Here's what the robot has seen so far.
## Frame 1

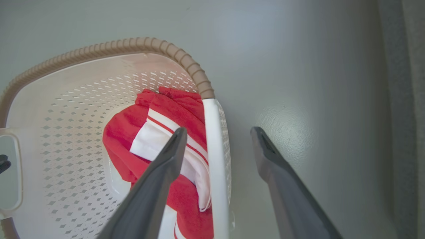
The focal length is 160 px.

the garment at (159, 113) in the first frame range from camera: 17 cm
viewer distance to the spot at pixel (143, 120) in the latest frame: 19 cm
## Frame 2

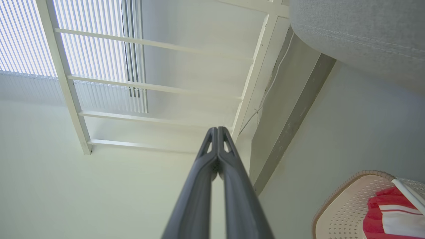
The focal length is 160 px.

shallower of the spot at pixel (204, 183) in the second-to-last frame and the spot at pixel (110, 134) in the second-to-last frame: the spot at pixel (204, 183) in the second-to-last frame
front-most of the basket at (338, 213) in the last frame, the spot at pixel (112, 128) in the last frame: the basket at (338, 213) in the last frame
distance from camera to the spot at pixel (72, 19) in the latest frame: 61 cm
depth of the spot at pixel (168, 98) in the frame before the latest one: 18 cm
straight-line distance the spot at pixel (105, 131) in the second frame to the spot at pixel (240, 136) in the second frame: 81 cm
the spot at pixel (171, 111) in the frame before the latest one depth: 18 cm
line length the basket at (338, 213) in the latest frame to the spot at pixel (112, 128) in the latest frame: 105 cm
